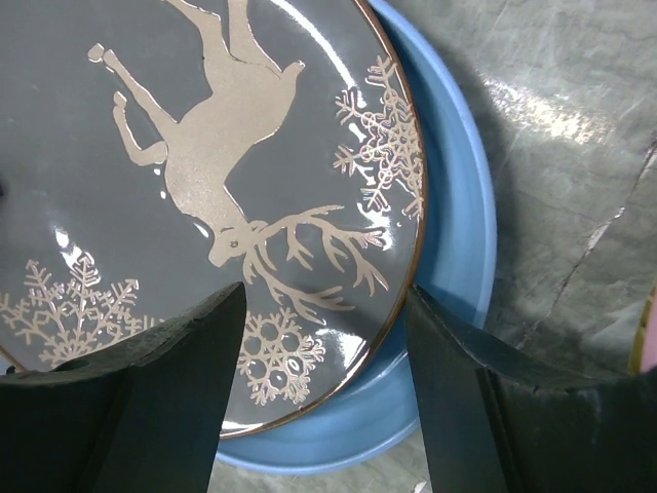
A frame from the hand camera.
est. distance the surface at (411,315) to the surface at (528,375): 6.4 cm
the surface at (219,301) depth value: 12.2 cm
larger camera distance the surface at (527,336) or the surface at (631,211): the surface at (527,336)
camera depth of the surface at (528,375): 6.8 cm
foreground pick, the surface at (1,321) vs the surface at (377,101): the surface at (377,101)
